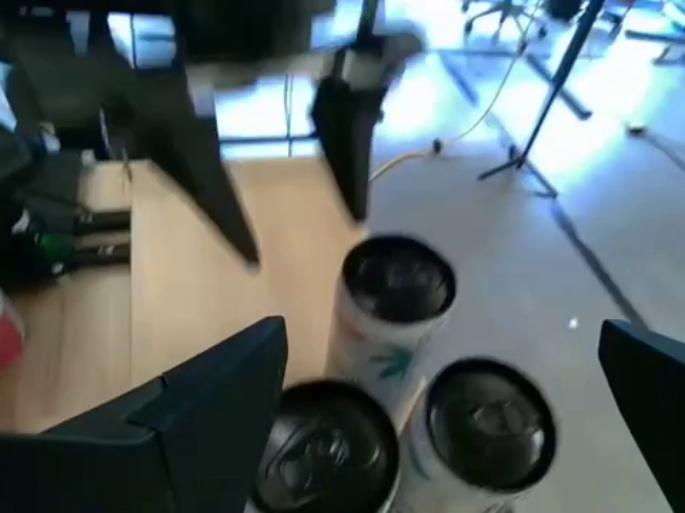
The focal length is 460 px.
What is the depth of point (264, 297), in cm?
37.3
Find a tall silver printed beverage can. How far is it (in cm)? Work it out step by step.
Location: (397, 280)
Edges: (337, 291), (429, 340)
Size in pixels = √((429 − 337)² + (340 − 291)²) = 104 px
True size ≈ 4.7 cm
Depth = focal length × true size / size in pixels = 460 × 4.7 / 104 = 20.8 cm
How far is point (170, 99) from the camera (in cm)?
16.5
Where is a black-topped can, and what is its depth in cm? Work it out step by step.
Location: (480, 435)
Edges: (403, 435), (555, 435)
Size in pixels = 555 − 403 = 152 px
True size ≈ 6.0 cm
Depth = focal length × true size / size in pixels = 460 × 6.0 / 152 = 18.2 cm
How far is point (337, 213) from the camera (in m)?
0.453
